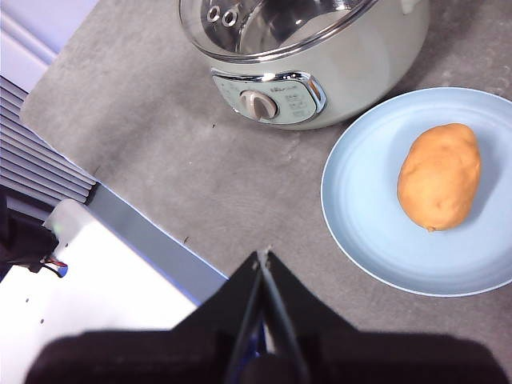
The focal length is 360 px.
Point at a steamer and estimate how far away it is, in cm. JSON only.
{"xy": [376, 73], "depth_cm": 34.4}
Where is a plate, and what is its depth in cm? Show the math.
Location: (360, 216)
Edge pixels: (416, 90), (416, 293)
Apparent size = 293 - 90 = 203 px
True size ≈ 19.7 cm
Depth = focal length · true size / apparent size = 360 · 19.7 / 203 = 34.9 cm
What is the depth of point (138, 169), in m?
0.523
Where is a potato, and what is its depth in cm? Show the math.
Location: (440, 175)
Edge pixels: (422, 226), (459, 123)
Apparent size = √((459 - 422)² + (226 - 123)²) = 109 px
True size ≈ 9.3 cm
Depth = focal length · true size / apparent size = 360 · 9.3 / 109 = 30.7 cm
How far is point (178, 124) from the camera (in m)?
0.525
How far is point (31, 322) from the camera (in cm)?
50.4
